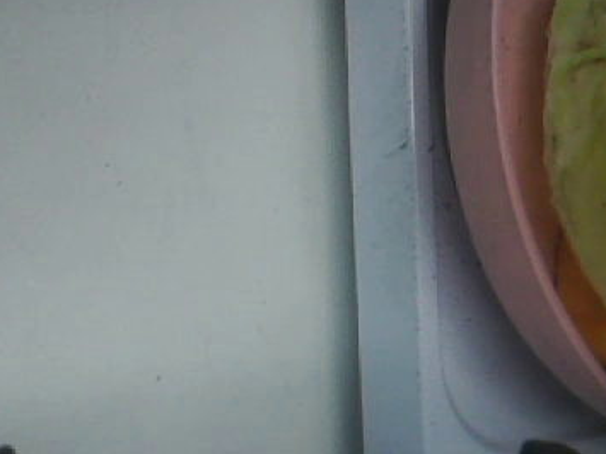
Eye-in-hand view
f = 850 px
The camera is 0.23 m above the table.
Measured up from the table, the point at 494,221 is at 0.07 m.
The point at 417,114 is 0.05 m above the table.
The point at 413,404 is 0.04 m above the table.
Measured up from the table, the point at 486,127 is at 0.08 m.
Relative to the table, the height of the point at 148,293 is 0.00 m.
